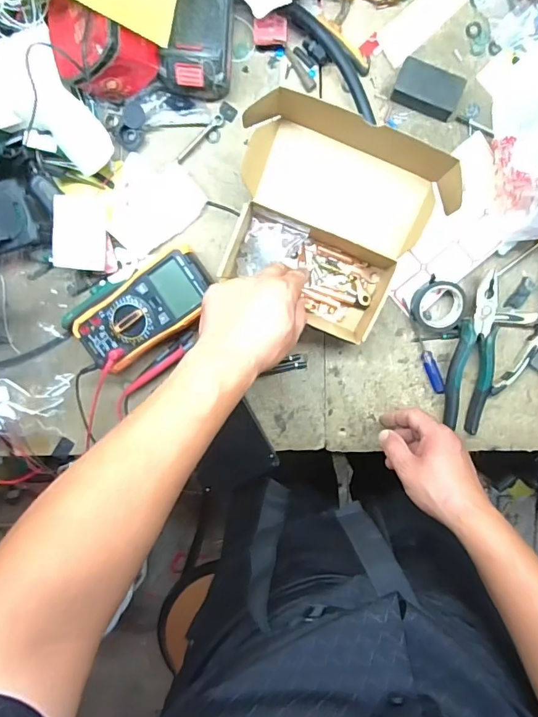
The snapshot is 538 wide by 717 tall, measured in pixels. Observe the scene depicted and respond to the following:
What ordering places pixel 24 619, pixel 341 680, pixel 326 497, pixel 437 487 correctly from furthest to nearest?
pixel 326 497
pixel 437 487
pixel 341 680
pixel 24 619

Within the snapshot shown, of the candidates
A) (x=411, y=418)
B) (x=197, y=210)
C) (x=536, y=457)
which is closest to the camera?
(x=411, y=418)

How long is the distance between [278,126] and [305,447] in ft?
1.250

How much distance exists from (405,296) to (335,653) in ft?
1.285

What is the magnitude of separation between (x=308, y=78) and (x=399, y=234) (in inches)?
8.47

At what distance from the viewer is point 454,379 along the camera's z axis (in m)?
0.543

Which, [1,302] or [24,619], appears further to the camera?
[1,302]

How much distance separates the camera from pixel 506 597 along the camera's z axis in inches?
14.71

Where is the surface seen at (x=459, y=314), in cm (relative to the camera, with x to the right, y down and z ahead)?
(23.1, -5.4, 53.9)

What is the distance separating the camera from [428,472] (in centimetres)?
45.2

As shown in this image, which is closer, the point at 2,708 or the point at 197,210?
the point at 2,708

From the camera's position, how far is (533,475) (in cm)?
117.2

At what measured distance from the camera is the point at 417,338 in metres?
0.559

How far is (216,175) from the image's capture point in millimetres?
557

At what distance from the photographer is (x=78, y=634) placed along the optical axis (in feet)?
0.895

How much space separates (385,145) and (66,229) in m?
0.366

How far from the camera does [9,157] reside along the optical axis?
54.9 centimetres

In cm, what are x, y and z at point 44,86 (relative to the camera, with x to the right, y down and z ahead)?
(-23.6, -28.7, 48.8)

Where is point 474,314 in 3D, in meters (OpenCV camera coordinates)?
(0.245, -0.052, 0.527)

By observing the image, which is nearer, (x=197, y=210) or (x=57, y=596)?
(x=57, y=596)

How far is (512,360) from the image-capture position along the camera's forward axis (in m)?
0.553

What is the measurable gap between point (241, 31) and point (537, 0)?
1.080 feet

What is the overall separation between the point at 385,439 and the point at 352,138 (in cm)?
31.8
